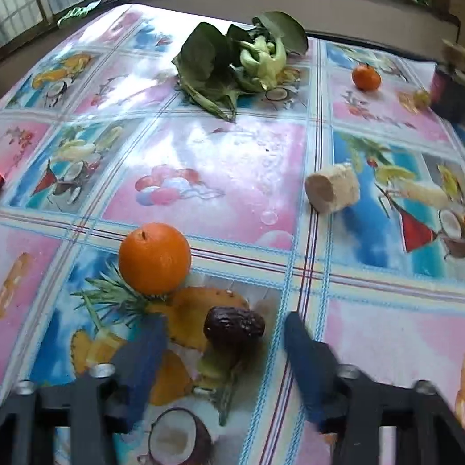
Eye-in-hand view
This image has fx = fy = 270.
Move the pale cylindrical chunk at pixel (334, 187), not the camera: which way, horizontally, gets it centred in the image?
left
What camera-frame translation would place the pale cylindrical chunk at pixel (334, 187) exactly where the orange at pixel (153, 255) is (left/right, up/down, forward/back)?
9.1 cm left, then 3.6 cm down, then 1.7 cm back
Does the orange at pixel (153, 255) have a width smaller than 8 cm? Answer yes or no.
yes
